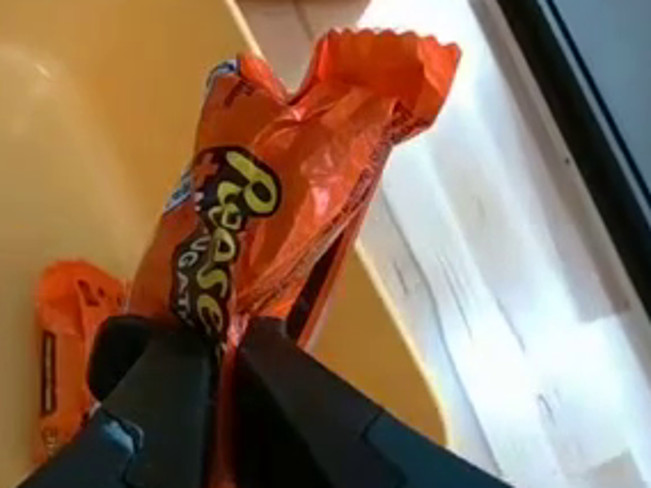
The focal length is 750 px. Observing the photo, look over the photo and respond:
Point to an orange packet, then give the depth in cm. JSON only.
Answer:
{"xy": [289, 166], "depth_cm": 10.0}

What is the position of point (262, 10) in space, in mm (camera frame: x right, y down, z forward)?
(-28, -101, 321)

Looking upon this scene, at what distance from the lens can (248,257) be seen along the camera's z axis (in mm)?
97

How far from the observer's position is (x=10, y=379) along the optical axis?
0.20 meters

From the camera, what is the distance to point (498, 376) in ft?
1.06

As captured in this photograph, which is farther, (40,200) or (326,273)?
(40,200)

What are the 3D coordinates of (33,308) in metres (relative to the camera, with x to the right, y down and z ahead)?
(-0.087, 0.020, 0.213)

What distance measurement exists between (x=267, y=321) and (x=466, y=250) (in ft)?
0.81

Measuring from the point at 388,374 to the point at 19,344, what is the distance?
0.342 feet

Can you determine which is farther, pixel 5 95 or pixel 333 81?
pixel 5 95

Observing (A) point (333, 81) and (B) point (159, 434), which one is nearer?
(B) point (159, 434)

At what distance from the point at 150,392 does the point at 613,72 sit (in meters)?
2.37

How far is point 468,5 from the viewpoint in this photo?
0.41 meters

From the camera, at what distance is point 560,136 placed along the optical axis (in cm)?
41.1

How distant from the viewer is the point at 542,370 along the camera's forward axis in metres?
0.34

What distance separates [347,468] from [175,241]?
0.152ft

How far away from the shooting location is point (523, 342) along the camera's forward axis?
33.9 cm

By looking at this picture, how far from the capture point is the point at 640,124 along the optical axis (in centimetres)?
223.1
